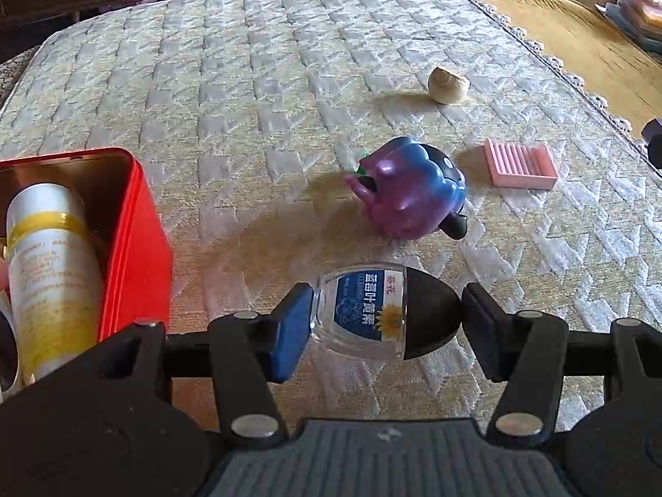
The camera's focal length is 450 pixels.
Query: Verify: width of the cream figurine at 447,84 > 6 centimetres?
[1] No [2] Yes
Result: 1
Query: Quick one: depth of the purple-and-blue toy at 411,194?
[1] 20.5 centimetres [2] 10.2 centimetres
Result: 1
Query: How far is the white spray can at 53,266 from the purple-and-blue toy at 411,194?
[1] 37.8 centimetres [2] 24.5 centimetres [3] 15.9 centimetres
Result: 3
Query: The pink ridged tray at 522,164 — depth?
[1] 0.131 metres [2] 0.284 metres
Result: 2
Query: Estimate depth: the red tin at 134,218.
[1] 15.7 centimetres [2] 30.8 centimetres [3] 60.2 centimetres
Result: 1
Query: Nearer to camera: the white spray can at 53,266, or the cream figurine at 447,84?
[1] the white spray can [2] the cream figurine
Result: 1
